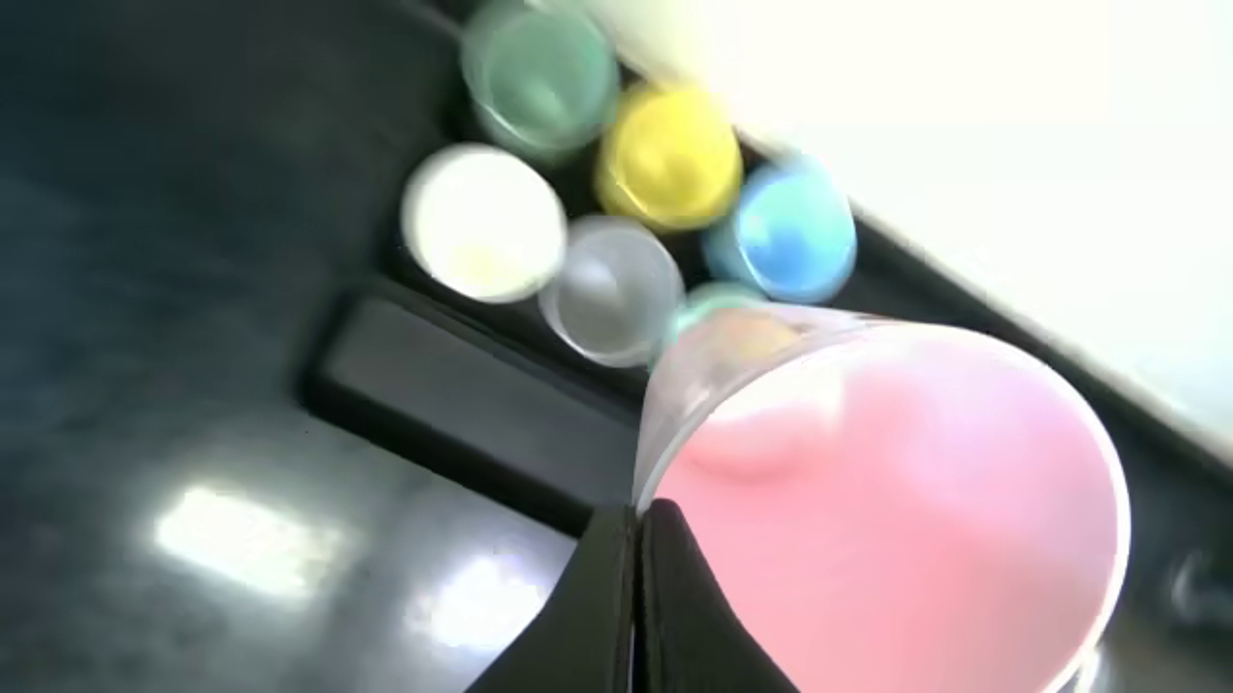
Operator: Which of the pink cup located at (892, 480) or the yellow cup located at (669, 154) has the larger y coordinate if y increases downward in the image?
a) the pink cup b) the yellow cup
Robot: a)
Operator: Project the centers of the yellow cup located at (669, 154) and the pink cup located at (892, 480) onto the image's horizontal axis. Which end of the resulting interval, right or left, comes from the yellow cup located at (669, 154)?
a) left b) right
Robot: a)
Operator: With x increasing rightward in the image, would sorting the list [the pink cup located at (892, 480), the yellow cup located at (669, 154)] by descending x leave it unchanged?
a) no b) yes
Robot: b)
